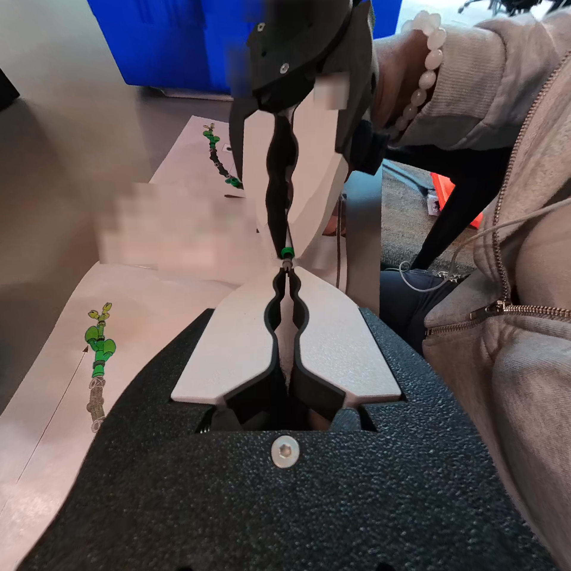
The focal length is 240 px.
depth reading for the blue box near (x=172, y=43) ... 229 mm
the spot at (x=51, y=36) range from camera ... 302 mm
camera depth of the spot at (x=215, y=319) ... 90 mm
